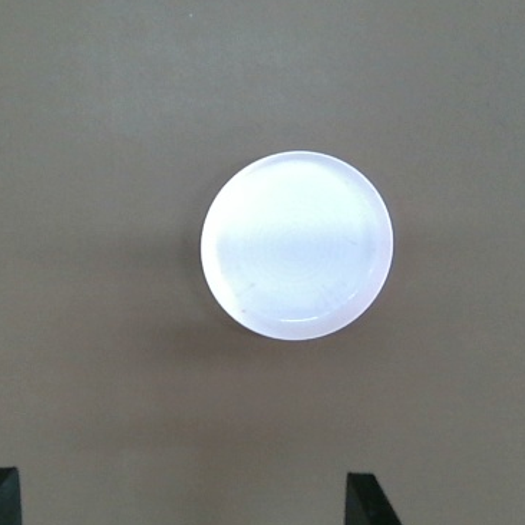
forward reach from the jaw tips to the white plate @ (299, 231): 0.391 m
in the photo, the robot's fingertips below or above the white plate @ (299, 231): below
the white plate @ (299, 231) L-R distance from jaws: 0.088 m to the right
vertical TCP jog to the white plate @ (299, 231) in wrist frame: 0.066 m up
